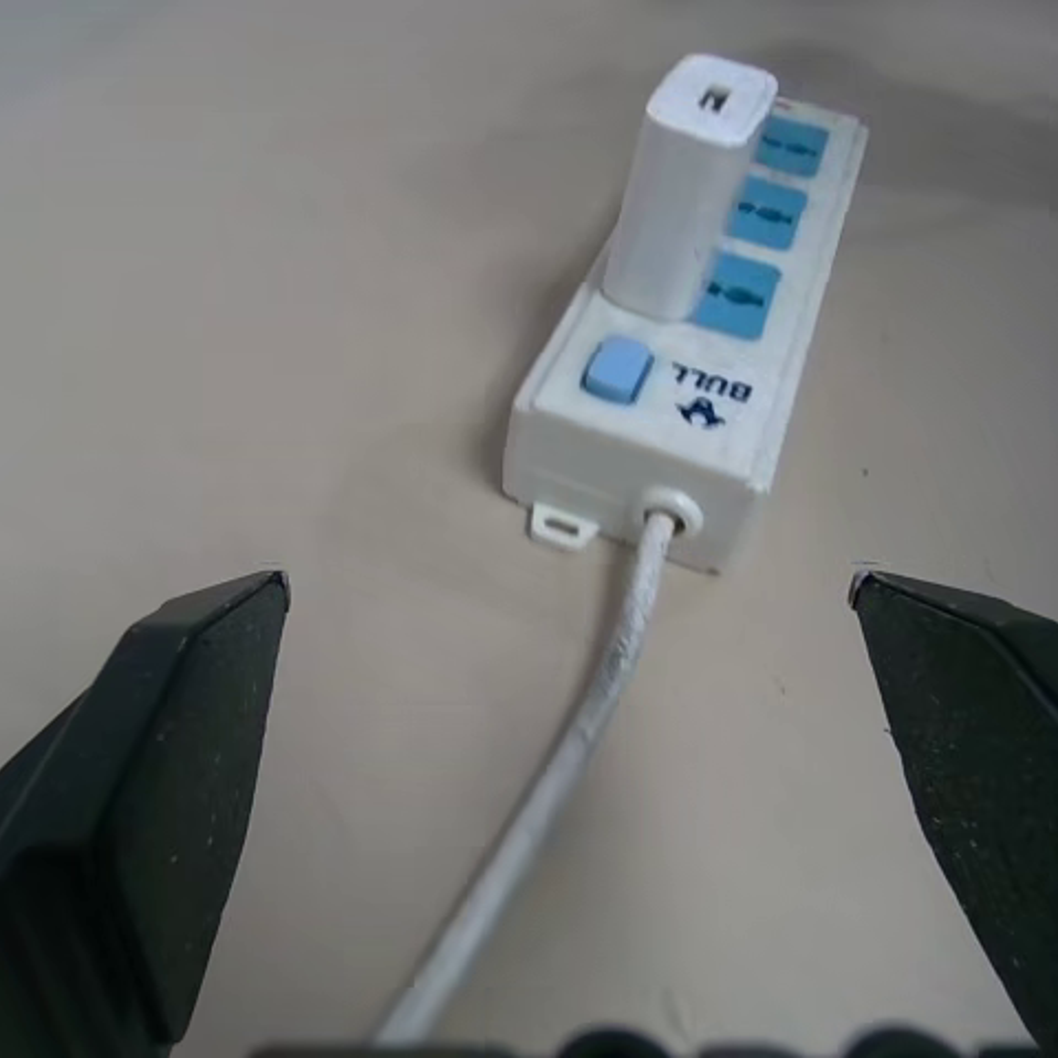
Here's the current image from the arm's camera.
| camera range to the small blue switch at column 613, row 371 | 180 mm |
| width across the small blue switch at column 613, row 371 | 11 mm |
